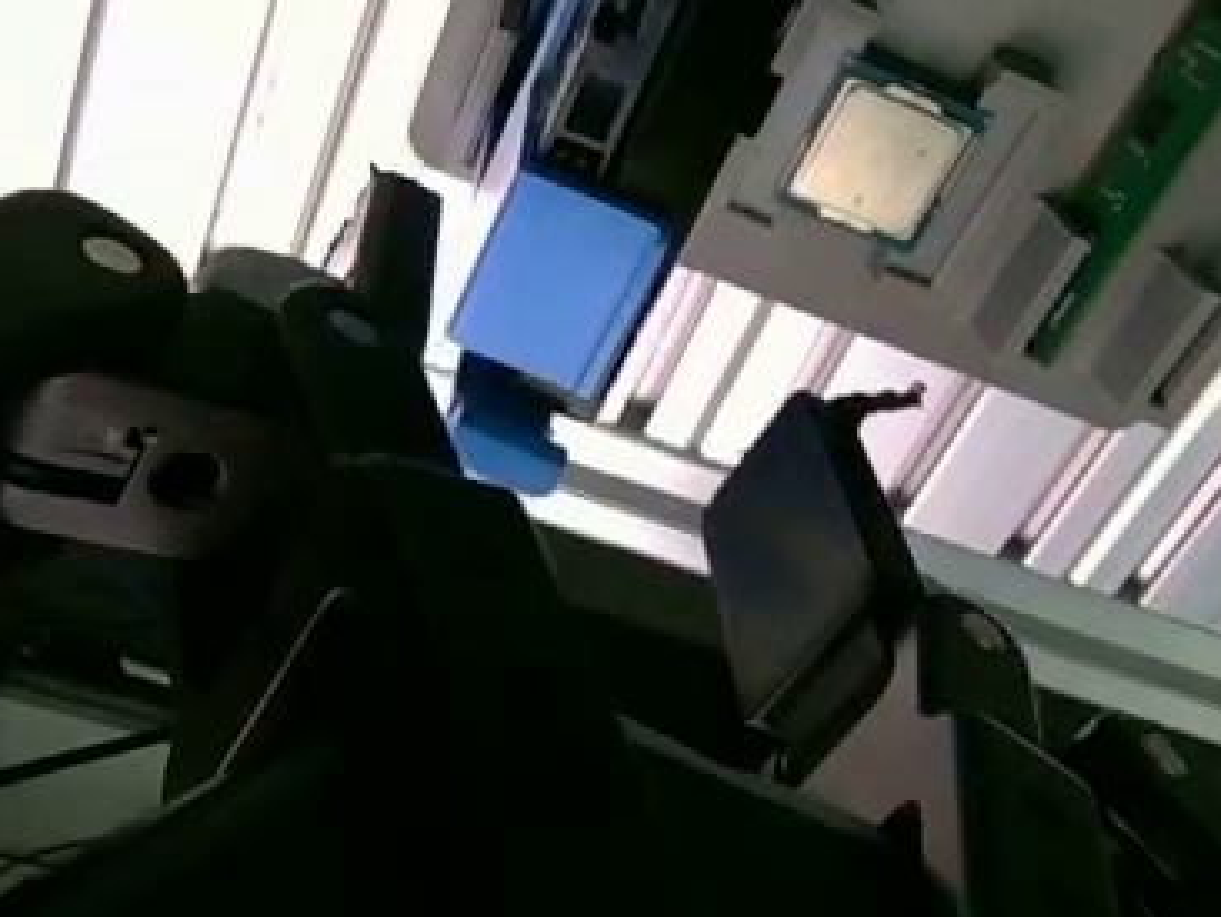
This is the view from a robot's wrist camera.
[request] How wide does the hand have to open to take the processor chip? [centimeters] Reply in plain English.
[reply] Somewhere near 3.2 centimetres.
